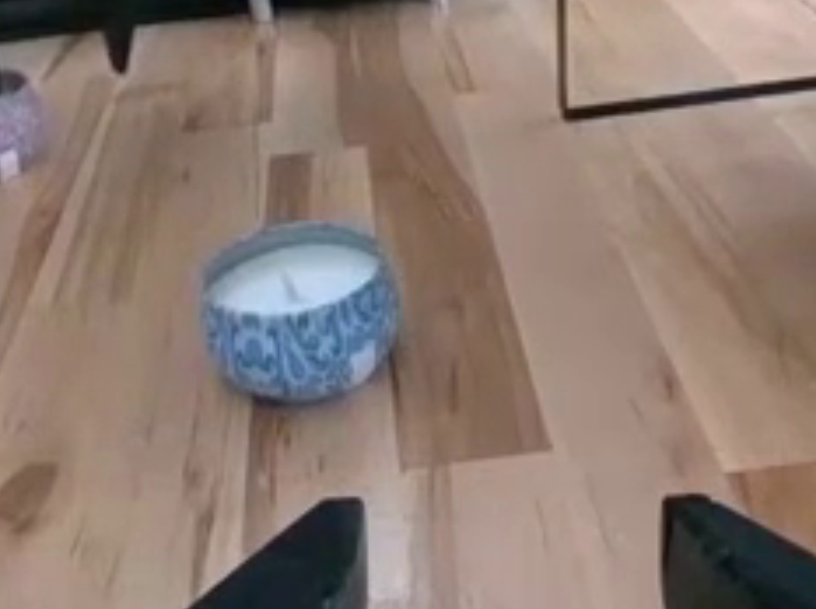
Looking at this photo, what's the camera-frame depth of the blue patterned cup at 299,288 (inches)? It's roughly 14.0 inches from the lens.
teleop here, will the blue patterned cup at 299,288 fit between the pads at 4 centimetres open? No.
